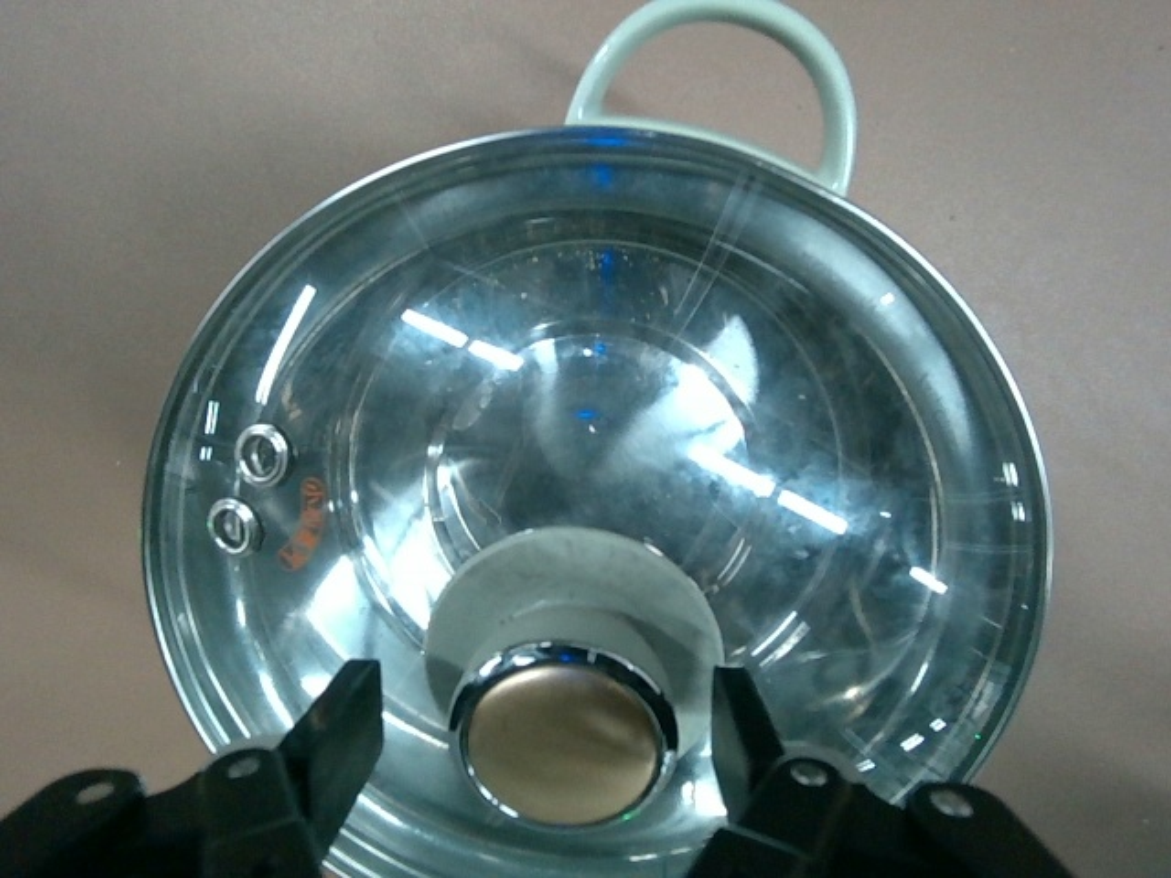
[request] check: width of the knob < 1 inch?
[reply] No.
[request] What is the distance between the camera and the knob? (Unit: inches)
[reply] 5.1 inches.
